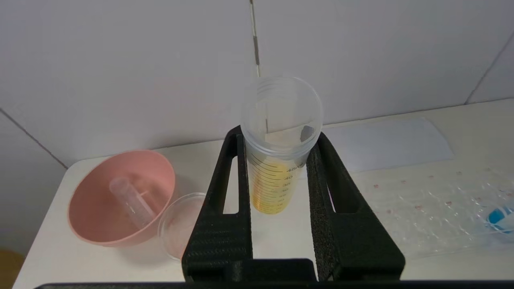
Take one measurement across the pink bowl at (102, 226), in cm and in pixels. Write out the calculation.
Real span ≈ 14.5 cm
Opposite edges: (101, 245), (142, 150)
Span in the image = √((142 − 101)² + (245 − 150)²) = 103 px
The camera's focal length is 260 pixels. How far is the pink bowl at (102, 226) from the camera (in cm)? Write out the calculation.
Distance from the camera = focal length × real span / span in the image = 260 × 14.5 / 103 = 36.6 cm
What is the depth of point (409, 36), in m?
0.381
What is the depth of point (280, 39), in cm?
36.6
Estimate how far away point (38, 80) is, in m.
0.366
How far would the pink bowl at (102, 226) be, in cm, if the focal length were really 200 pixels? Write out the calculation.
Distance from the camera = focal length × real span / span in the image = 200 × 14.5 / 103 = 28.2 cm
